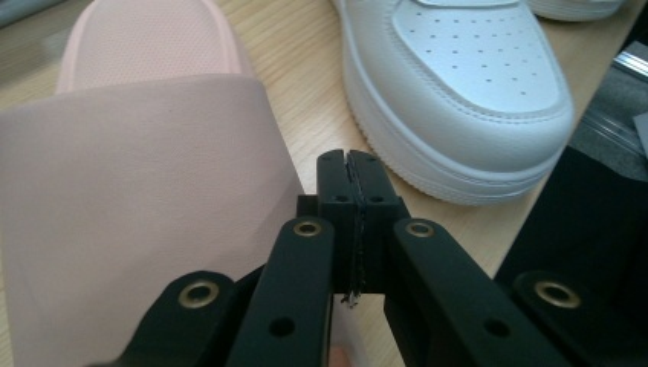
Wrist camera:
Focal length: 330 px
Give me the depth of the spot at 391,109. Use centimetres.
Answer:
15.4 cm
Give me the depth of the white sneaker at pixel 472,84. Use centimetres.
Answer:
13.2 cm
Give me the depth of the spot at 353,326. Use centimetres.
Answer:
13.9 cm
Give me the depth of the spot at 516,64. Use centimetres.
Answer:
13.8 cm
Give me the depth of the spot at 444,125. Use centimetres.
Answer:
13.5 cm
